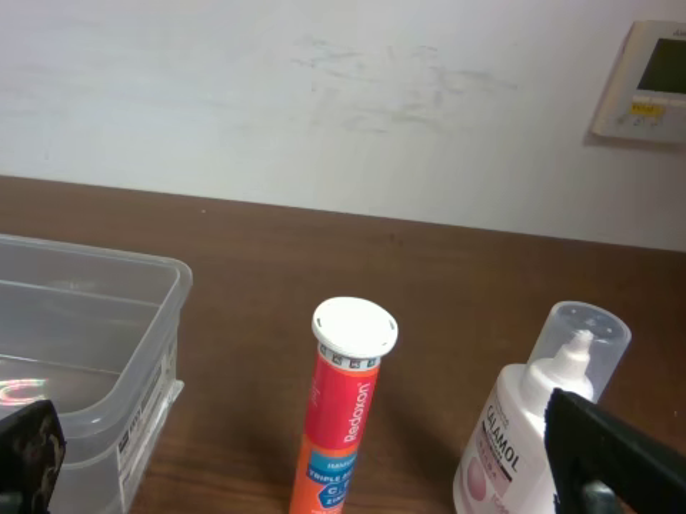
What's the planar correction from the current tool axis to the white bottle, in cm? No need to be exact. Use a full sentence.
For the TCP to aim directly at the white bottle, the required in-plane correction is 10 centimeters right and 12 centimeters down.

From the fingertips, how far forward (along the gripper axis) is the white bottle, in cm? No need to be exact. Use a full sentence.
The white bottle lies ahead of the gripper tips, along the gripper axis, by 8 centimeters.

